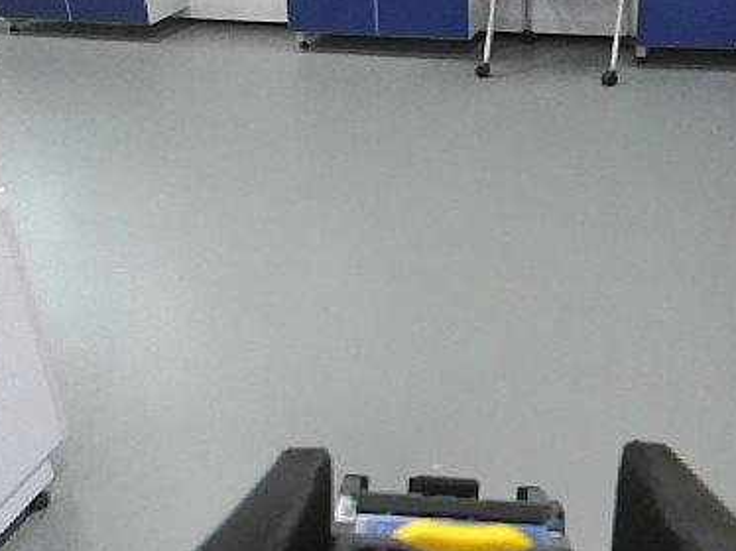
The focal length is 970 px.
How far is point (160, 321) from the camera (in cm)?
219.1
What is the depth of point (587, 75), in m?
3.76
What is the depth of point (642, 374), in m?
1.95
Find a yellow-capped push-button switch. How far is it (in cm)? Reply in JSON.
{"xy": [449, 542], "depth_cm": 10.6}
